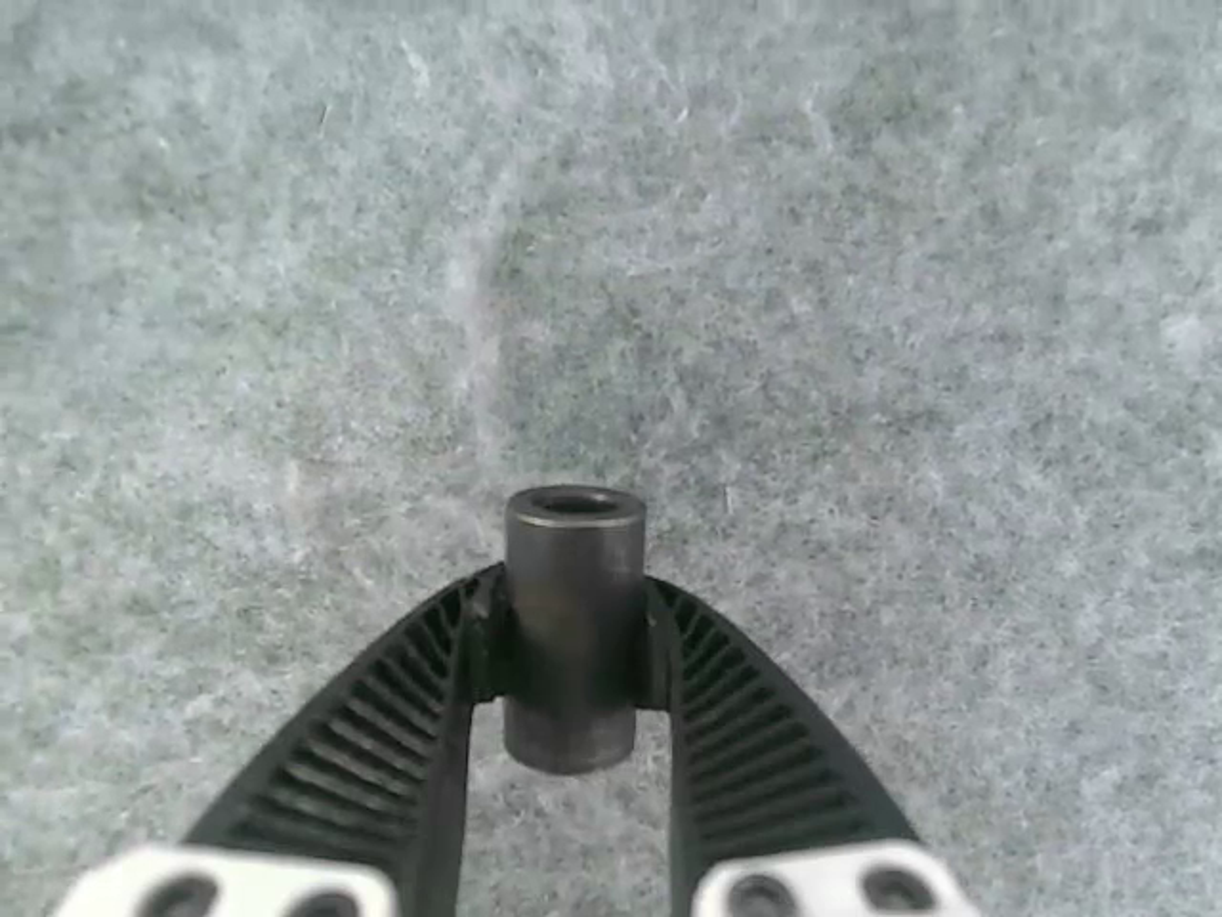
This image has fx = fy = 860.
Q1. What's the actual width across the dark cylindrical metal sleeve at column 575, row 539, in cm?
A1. Around 1.7 cm

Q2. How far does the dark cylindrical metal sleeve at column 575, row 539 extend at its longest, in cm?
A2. Around 4.1 cm

